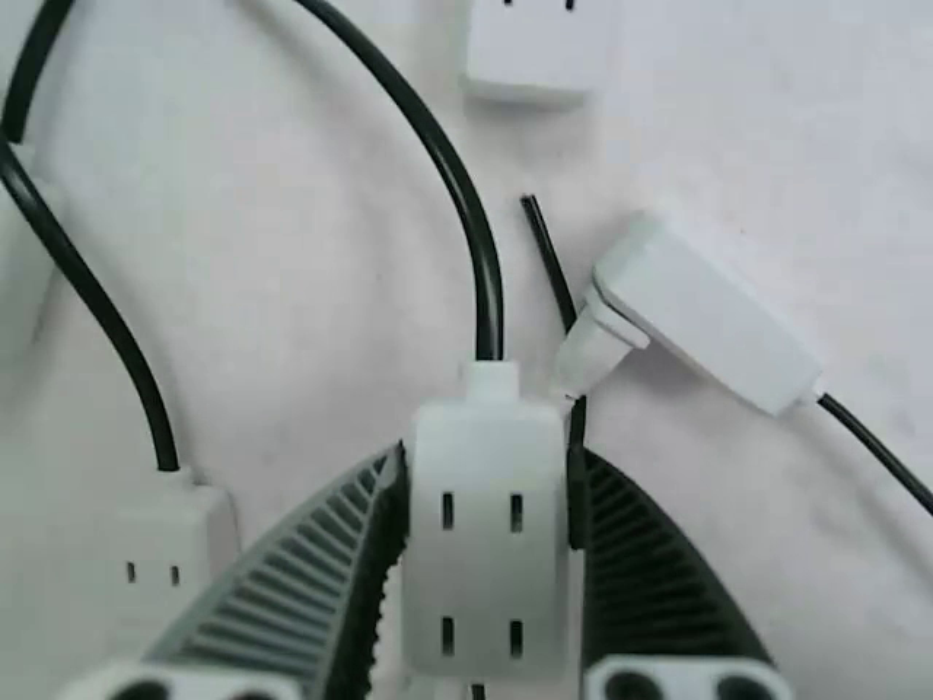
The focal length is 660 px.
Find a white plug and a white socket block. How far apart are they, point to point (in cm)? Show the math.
White plug: pixel (532, 50), depth ≈ 15.0 cm
White socket block: pixel (484, 562), depth ≈ 12.0 cm
Offset across the image ≈ 10.6 cm
Depth offset = 15.0 − 12.0 = 3.0 cm
Straight-line distance = √(offset across the image² + depth offset²) = √(10.6² + 3.0²) = 11.0 cm
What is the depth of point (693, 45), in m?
0.163
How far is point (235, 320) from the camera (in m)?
0.191
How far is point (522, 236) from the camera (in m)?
0.179
